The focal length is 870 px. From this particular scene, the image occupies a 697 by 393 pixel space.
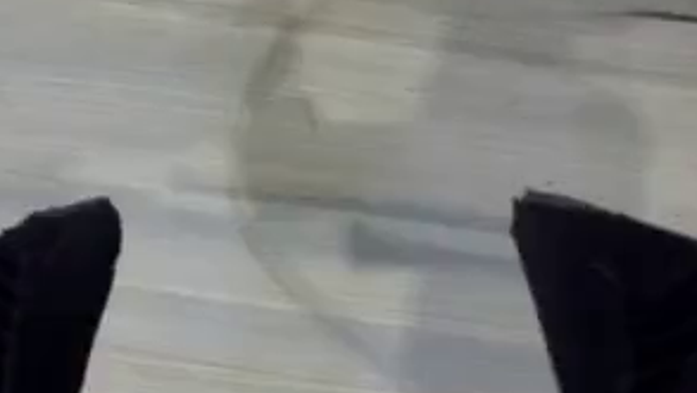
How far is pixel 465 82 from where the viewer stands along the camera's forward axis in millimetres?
439

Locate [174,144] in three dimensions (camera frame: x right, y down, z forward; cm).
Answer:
(-8.9, -2.7, 44.1)

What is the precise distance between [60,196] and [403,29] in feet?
0.640

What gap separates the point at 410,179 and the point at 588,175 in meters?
0.091

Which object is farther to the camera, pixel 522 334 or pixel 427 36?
pixel 522 334

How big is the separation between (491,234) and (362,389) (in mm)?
107

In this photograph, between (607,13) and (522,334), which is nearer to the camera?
(607,13)

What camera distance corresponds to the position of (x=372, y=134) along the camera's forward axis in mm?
443

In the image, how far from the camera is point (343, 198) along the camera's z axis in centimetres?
45.0

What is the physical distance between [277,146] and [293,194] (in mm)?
26

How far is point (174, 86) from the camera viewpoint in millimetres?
435

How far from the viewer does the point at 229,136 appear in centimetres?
44.1

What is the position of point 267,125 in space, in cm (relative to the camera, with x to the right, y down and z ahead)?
(-4.1, -3.7, 44.1)

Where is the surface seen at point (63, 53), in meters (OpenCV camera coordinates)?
(-0.144, -0.072, 0.430)

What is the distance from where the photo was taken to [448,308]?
46.3cm

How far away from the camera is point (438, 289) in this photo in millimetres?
461

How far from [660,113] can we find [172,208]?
0.830 ft

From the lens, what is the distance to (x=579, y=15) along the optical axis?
43.4 cm

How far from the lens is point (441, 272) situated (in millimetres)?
459

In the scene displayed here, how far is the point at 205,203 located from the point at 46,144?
8.7 cm

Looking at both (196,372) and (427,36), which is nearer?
(427,36)
